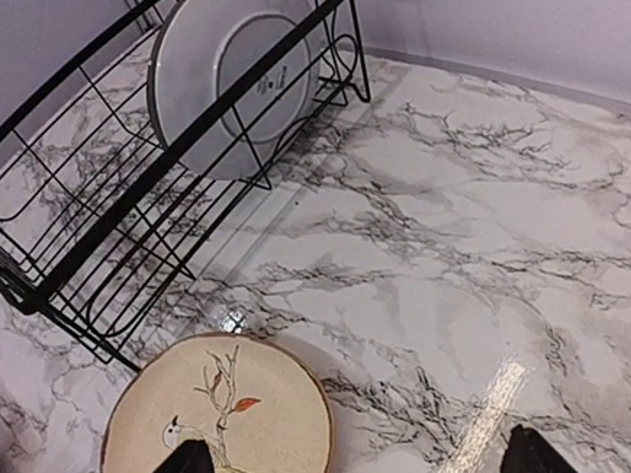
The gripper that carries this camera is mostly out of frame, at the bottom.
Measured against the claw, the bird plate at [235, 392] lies left.
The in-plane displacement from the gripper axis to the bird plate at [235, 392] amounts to 9.2 centimeters left and 20.8 centimeters down.
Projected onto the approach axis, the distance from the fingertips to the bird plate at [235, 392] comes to 21.0 centimeters.
